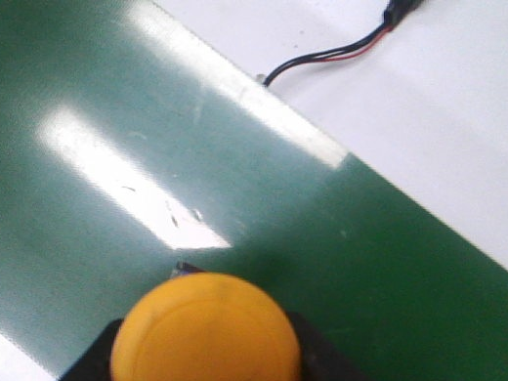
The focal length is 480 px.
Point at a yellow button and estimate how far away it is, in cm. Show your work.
Position in the image: (205, 359)
Opposite edges: (111, 370), (299, 370)
Apparent size = 299 - 111 = 188 px
True size ≈ 3.6 cm
Depth = focal length · true size / apparent size = 480 · 3.6 / 188 = 9.2 cm
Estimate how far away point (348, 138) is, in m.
0.266
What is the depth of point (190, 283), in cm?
9.5
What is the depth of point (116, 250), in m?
0.198
